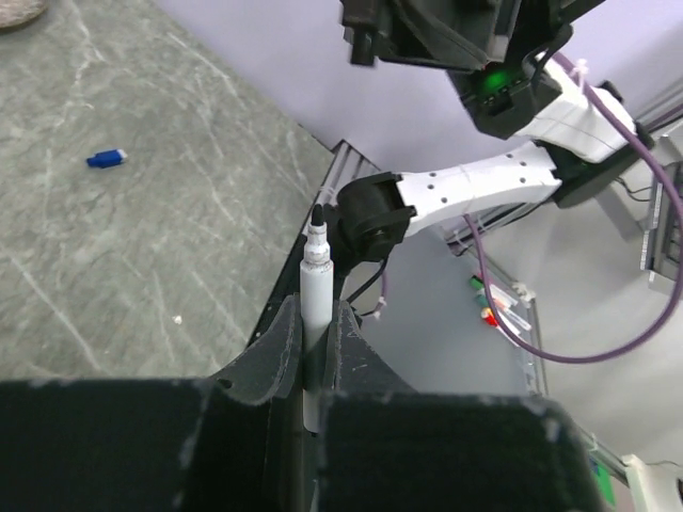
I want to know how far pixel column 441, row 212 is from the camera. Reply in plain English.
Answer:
Roughly 19 inches from the viewpoint.
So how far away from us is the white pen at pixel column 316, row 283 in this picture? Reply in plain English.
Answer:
I'd say 4 inches.
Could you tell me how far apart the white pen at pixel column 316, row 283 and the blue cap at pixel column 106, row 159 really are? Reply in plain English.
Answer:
16 inches
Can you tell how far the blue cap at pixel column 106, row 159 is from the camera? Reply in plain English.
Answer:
That's 17 inches.
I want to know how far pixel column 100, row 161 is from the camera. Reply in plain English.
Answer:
That's 17 inches.
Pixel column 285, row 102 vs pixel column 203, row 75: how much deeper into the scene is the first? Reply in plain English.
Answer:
Pixel column 285, row 102 sits 5 inches further back.
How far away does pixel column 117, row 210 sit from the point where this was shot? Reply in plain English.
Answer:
Depth: 16 inches.
